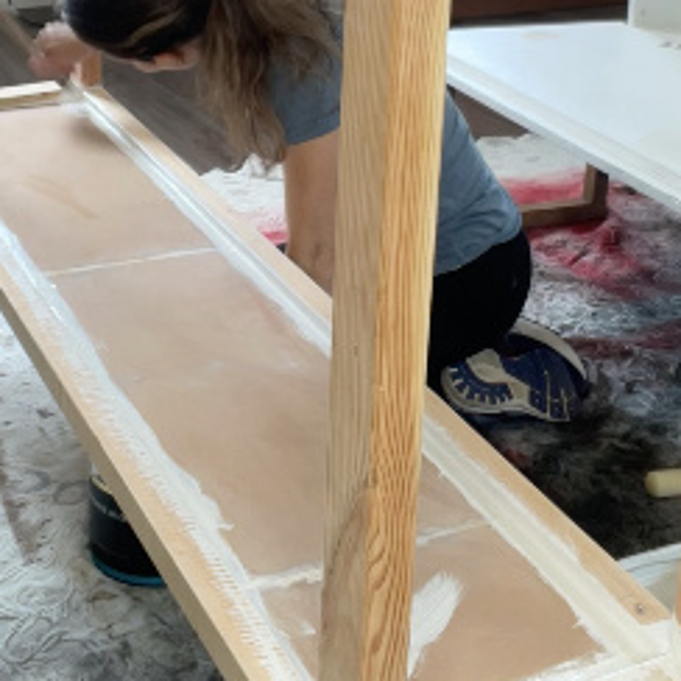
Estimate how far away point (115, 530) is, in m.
1.75
